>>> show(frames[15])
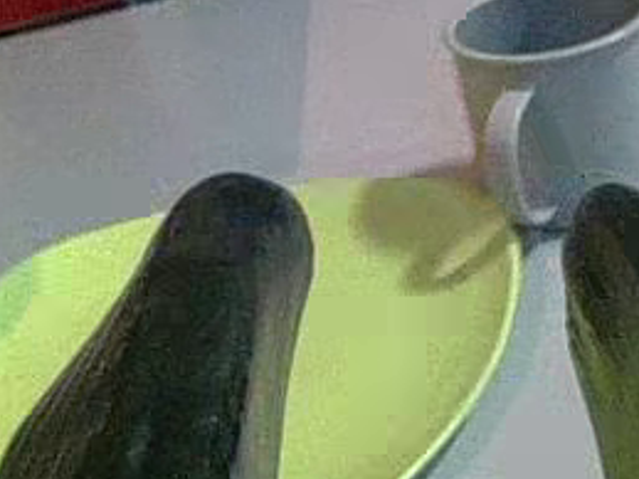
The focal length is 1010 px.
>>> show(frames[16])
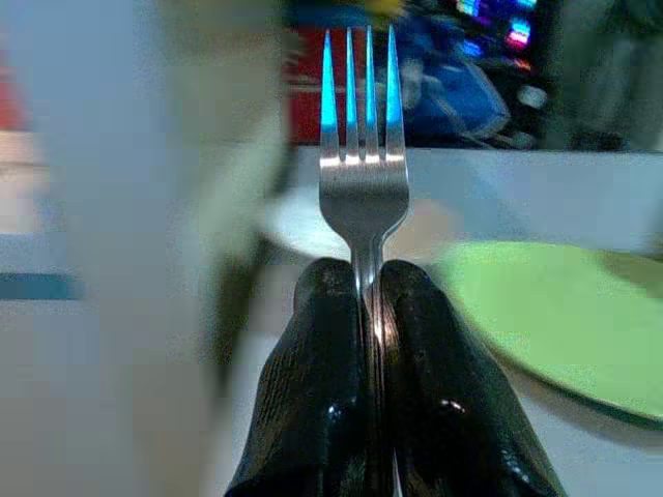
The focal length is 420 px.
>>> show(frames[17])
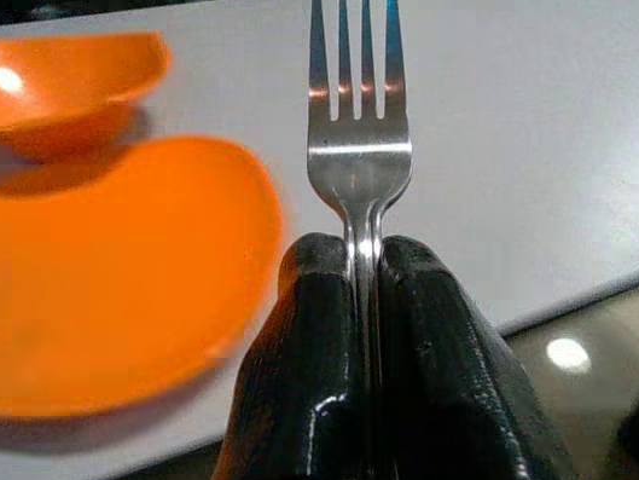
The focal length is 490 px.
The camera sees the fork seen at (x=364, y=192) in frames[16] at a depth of five inches.
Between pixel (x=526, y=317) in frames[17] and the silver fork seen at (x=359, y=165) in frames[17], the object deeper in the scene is pixel (x=526, y=317) in frames[17].
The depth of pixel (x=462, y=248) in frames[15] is fifteen inches.
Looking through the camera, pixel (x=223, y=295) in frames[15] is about three inches away.
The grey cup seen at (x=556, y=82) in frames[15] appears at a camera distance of fourteen inches.
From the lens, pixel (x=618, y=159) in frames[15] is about fifteen inches away.
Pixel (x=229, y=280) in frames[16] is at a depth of fourteen inches.
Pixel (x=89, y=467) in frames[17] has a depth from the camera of seven inches.
